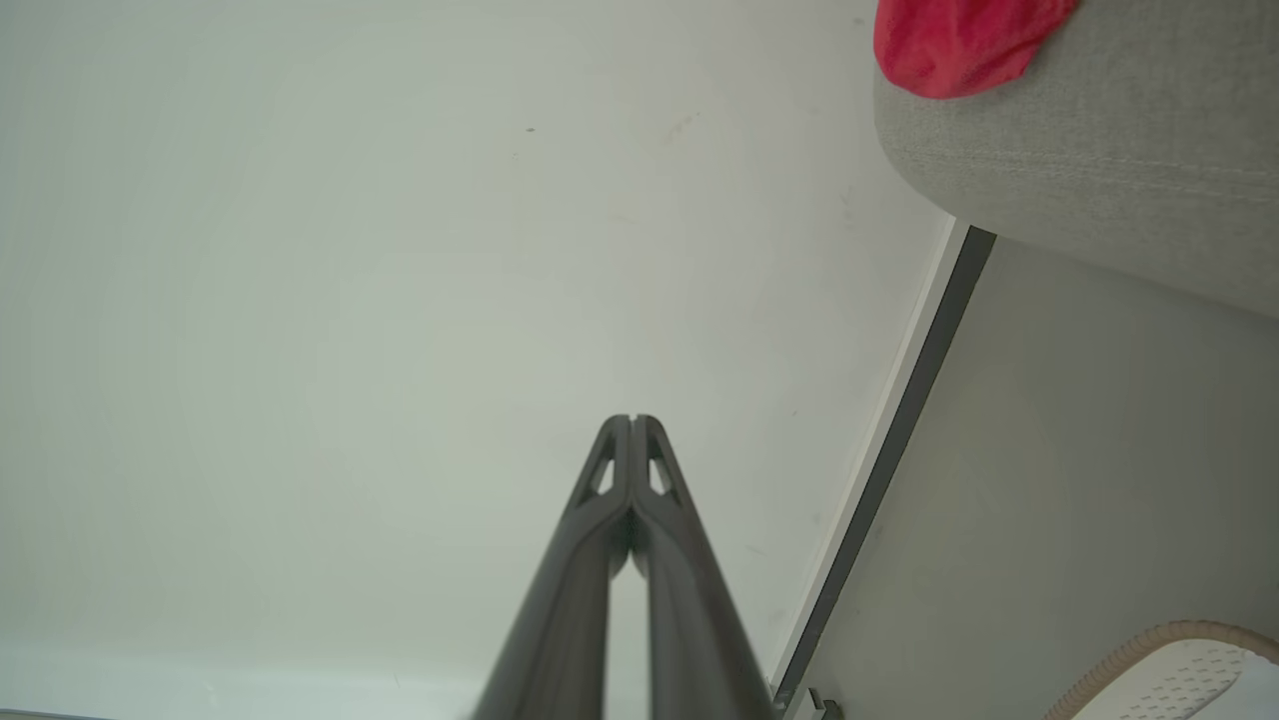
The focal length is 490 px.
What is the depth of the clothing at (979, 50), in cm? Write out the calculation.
True span ≈ 6.4 cm
Edge pixels: (874, 50), (1037, 50)
Span in pixels = 1037 − 874 = 163 px
Distance = focal length × true span ÷ span in pixels = 490 × 6.4 ÷ 163 = 19.2 cm
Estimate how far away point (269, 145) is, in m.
0.53
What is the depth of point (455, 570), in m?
0.85
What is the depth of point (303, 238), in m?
0.58
